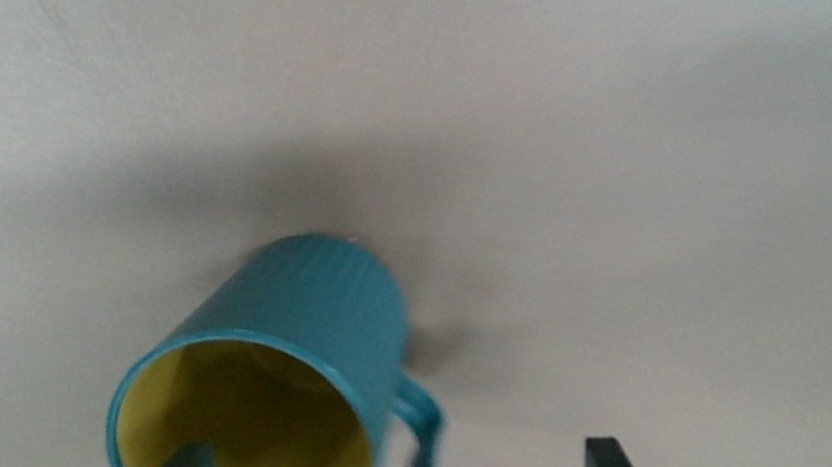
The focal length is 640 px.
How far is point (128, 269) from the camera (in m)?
0.27
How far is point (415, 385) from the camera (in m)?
0.25
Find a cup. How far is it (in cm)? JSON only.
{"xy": [282, 375], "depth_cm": 26.5}
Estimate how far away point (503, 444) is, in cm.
27.8
